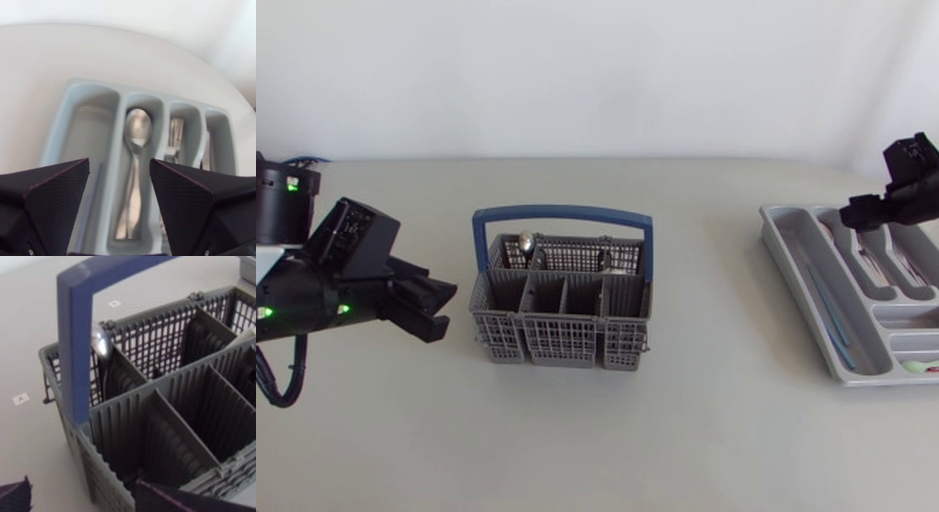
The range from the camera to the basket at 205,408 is 250 mm.
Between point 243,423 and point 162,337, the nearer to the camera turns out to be point 243,423.
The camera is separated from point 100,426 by 204 mm.
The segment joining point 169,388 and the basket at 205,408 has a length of 49 mm.
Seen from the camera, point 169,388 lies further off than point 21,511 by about 127 mm.
